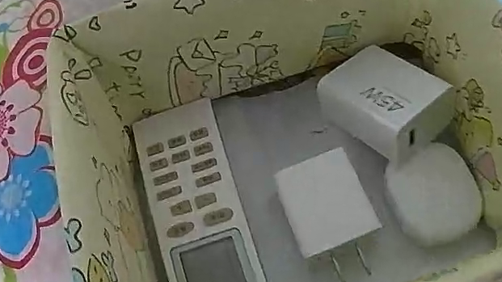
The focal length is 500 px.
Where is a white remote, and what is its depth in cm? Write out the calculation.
Pixel: (203, 234)
Endpoints: (157, 237), (243, 210)
Apparent span = √((243 − 157)² + (237 − 210)²) = 90 px
True span ≈ 4.4 cm
Depth = focal length × true span ÷ apparent span = 500 × 4.4 ÷ 90 = 24.4 cm
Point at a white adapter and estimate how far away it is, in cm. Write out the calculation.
Pixel: (378, 95)
Endpoints: (336, 68), (438, 134)
Apparent span = √((438 − 336)² + (134 − 68)²) = 121 px
True span ≈ 6.3 cm
Depth = focal length × true span ÷ apparent span = 500 × 6.3 ÷ 121 = 26.0 cm
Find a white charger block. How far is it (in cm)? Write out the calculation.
Pixel: (432, 190)
Endpoints: (413, 153), (455, 239)
Apparent span = √((455 − 413)² + (239 − 153)²) = 96 px
True span ≈ 4.9 cm
Depth = focal length × true span ÷ apparent span = 500 × 4.9 ÷ 96 = 25.5 cm
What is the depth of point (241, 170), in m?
0.26
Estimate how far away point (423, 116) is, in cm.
23.5
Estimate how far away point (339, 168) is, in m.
0.24
